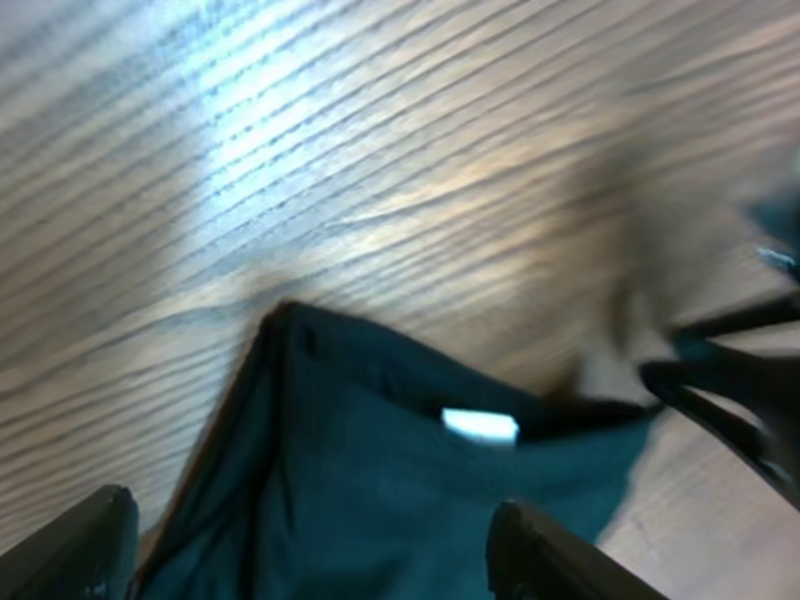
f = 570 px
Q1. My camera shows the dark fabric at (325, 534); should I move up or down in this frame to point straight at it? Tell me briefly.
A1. Down, in its own frame.

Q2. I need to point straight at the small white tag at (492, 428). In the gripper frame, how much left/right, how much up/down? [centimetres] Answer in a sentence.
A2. The gripper should go 7.5cm to the right and 7.6cm down.

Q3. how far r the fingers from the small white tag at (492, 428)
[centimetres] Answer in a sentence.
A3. The gap is 16.3cm.

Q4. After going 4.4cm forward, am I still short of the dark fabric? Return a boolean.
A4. true

